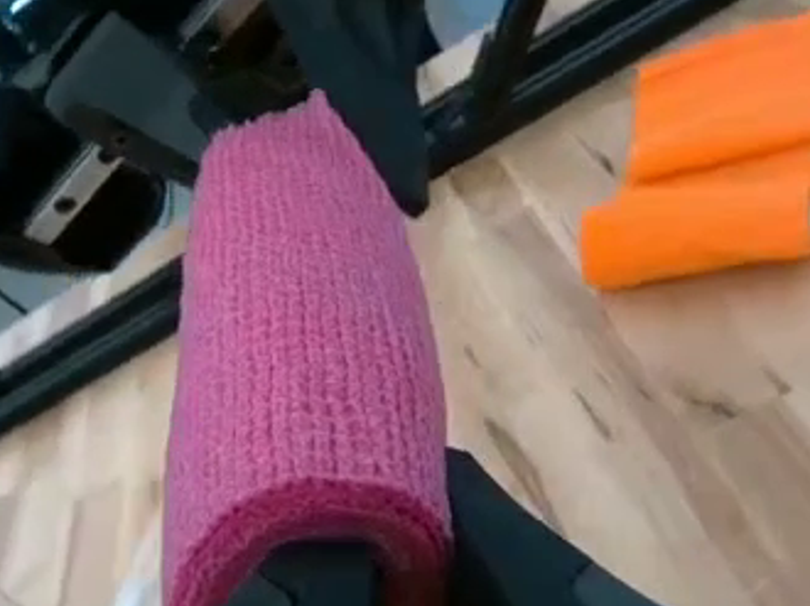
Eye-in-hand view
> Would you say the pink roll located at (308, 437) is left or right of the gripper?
left
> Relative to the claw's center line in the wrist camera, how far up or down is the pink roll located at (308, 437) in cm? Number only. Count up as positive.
+1.3
